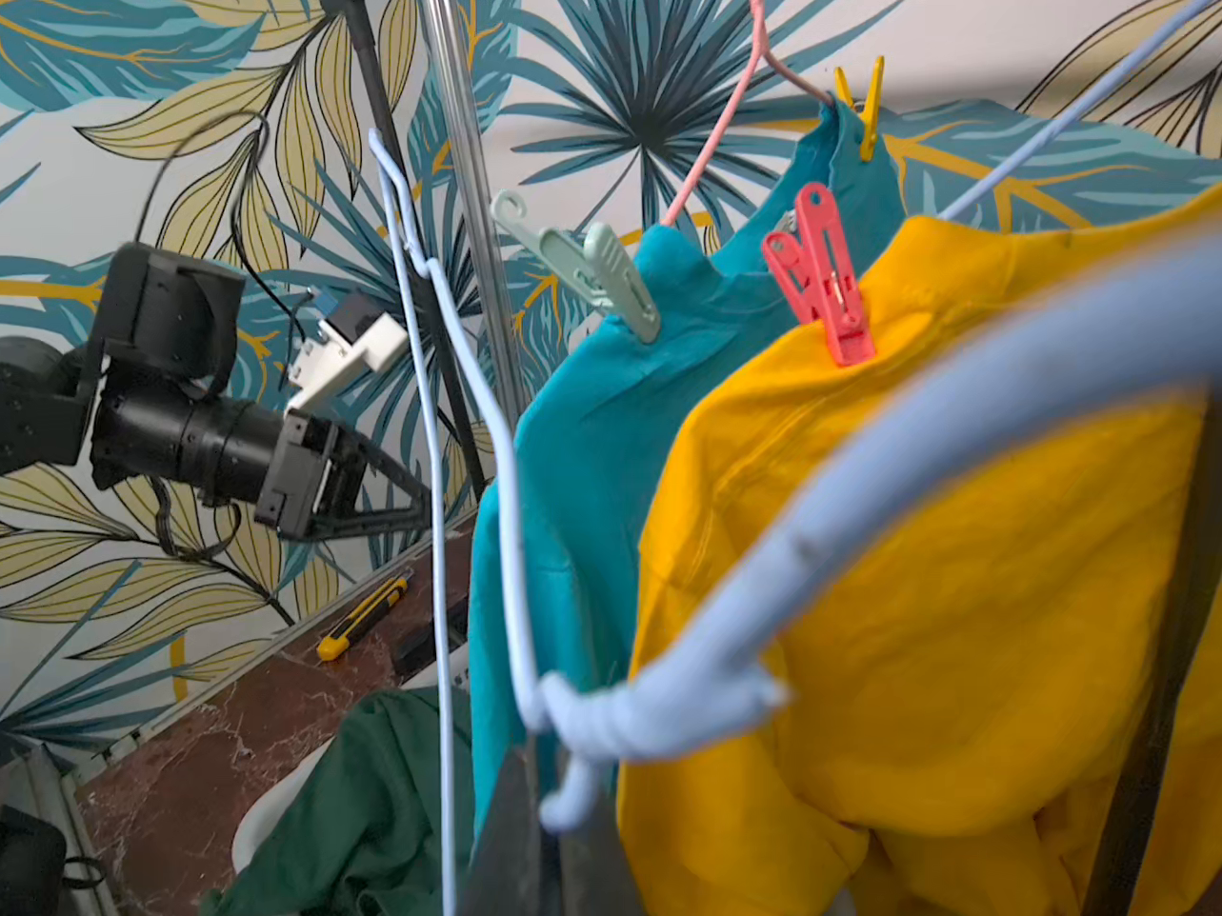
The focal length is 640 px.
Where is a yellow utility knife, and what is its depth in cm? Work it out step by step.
Pixel: (384, 597)
Opposite edges: (318, 655), (411, 577)
Apparent size = √((411 − 318)² + (655 − 577)²) = 121 px
Actual size ≈ 14.3 cm
Depth = focal length × actual size / apparent size = 640 × 14.3 / 121 = 75.6 cm
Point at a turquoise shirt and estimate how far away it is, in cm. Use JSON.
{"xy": [600, 427], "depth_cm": 23.6}
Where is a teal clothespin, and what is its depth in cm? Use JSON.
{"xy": [593, 268], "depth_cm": 22.1}
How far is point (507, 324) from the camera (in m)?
1.045
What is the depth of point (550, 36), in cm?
80.5
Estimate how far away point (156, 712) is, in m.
0.792
